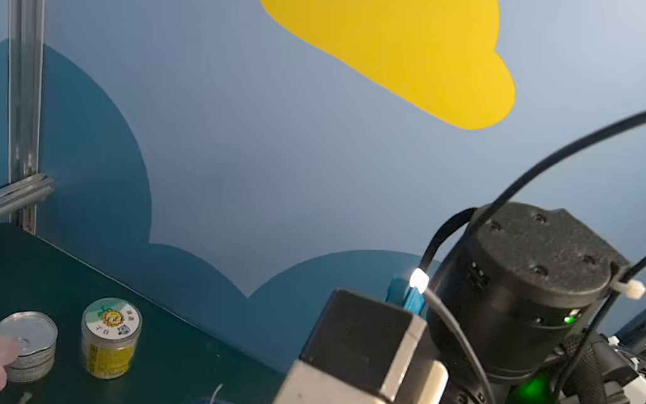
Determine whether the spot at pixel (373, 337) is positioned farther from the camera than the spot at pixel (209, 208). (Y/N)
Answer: N
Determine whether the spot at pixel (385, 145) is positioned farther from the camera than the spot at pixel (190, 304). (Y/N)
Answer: N
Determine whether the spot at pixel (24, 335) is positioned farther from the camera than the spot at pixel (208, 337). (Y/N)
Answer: N
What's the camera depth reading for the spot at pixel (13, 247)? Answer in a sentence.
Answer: The distance from the camera to the spot at pixel (13, 247) comes out to 0.697 meters.
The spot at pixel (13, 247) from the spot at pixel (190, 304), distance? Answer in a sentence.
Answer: In the real scene, the spot at pixel (13, 247) and the spot at pixel (190, 304) are separated by 0.322 meters, point to point.
